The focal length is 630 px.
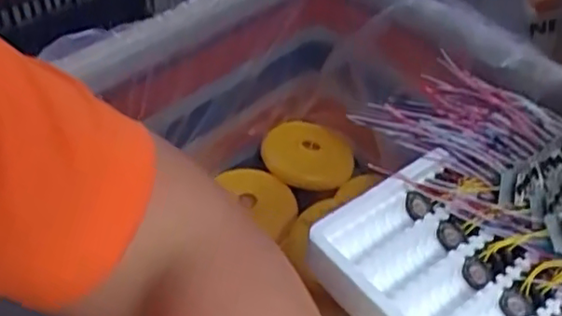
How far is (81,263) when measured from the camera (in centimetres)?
23.4

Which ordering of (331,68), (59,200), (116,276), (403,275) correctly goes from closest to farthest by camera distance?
(59,200) → (116,276) → (403,275) → (331,68)

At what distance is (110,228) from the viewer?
0.235 metres

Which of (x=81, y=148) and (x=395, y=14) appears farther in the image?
(x=395, y=14)

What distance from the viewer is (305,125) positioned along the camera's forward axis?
127.5cm

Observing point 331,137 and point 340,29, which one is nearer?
point 340,29

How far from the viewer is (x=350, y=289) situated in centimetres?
40.3

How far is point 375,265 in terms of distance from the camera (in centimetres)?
42.9

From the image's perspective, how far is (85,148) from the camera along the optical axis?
24.0cm

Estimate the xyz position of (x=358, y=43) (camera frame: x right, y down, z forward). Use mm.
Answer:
(137, -202, 1099)

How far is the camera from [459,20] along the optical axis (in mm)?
981

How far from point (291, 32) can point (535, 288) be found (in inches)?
27.63

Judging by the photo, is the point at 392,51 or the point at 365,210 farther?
the point at 392,51

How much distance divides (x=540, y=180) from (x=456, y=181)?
0.061 m

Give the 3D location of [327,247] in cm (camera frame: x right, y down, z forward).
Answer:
(3.1, 5.9, 41.3)

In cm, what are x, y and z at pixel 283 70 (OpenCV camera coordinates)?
(0.6, -17.7, 126.9)

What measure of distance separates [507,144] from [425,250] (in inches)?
4.64

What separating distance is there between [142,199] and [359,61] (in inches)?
36.71

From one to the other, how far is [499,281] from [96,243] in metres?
0.287

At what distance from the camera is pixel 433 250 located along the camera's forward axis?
17.70 inches

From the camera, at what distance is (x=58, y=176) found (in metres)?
0.232

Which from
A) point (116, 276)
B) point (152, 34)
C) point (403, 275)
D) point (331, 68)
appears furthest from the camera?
point (331, 68)

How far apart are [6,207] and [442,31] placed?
2.728ft
